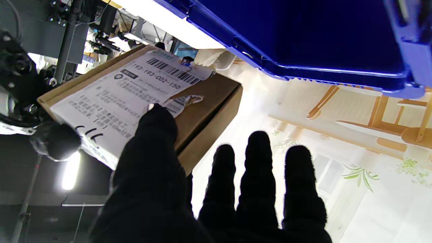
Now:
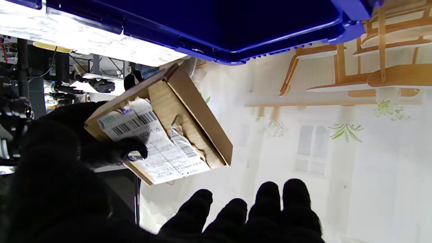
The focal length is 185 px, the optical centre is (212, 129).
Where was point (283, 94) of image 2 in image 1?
[311, 117]
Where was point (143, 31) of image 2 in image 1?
[205, 23]
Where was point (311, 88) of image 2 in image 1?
[341, 121]
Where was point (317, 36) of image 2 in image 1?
[372, 82]
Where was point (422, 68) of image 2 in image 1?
out of view
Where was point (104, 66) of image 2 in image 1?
[146, 30]
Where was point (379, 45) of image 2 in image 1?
[428, 102]
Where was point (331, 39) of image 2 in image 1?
[386, 90]
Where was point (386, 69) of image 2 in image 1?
[425, 129]
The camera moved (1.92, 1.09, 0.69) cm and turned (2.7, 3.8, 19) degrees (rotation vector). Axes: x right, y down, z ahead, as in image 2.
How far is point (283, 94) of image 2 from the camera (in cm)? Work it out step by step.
In image 1: (311, 117)
Lens distortion: small
With the camera's turn undone = (311, 117) rotated by (-2.7, -3.8, -19) degrees = (288, 97)
Parallax in x = 288 - 283 = 5 px, too small to triangulate
Estimated depth ≈ 66.1 cm
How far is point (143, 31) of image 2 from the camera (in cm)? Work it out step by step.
In image 1: (205, 23)
Lens distortion: small
With the camera's turn undone = (205, 23) rotated by (-2.7, -3.8, -19) degrees = (161, 43)
Parallax in x = 161 - 143 = 18 px
Pixels from centre = 161 - 212 = -51 px
Depth = (focal length * move right - pixels from centre * move ahead) / parallax = (185 * 1.92 - (-51) * 0.69) / 18 = (355.2 - (-35.19)) / 18 = 390.39 / 18 = 21.7 cm
